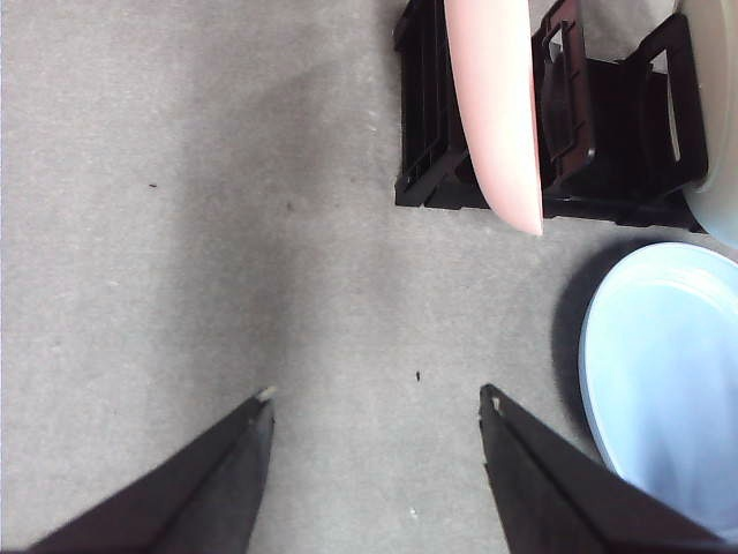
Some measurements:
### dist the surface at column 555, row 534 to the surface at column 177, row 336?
Approx. 23.0 cm

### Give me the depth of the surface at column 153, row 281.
Approx. 27.3 cm

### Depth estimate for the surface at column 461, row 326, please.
Approx. 31.6 cm

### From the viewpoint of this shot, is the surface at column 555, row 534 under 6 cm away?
No

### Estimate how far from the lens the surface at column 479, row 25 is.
Approx. 18.5 cm

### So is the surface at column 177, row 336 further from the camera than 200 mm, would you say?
Yes

